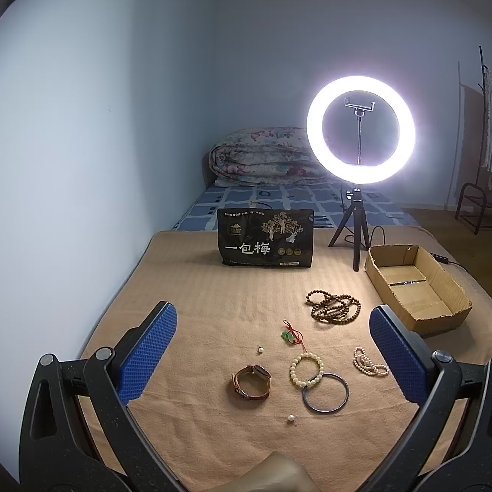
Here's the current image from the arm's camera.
**Tell me how wide the black snack bag is.
(a) 6 in
(b) 3 in**
a

**Give the true size of the black snack bag along its longest axis.
(a) 15 in
(b) 9 in
(c) 6 in
(d) 26 in**
b

**Pick the nearer of the brown watch and the tripod at pixel (357,205).
(a) the tripod
(b) the brown watch**
b

